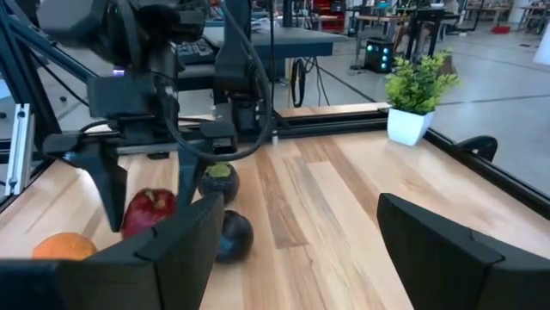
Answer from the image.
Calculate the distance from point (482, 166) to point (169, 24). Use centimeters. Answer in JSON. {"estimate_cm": 50.1}
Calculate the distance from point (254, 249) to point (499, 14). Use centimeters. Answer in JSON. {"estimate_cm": 663.2}
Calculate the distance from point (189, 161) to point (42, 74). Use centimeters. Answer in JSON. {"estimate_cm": 37.5}
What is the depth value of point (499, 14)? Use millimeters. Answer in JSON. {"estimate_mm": 4931}
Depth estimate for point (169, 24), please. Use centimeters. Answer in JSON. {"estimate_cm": 28.4}
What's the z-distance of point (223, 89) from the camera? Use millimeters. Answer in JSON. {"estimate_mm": 524}
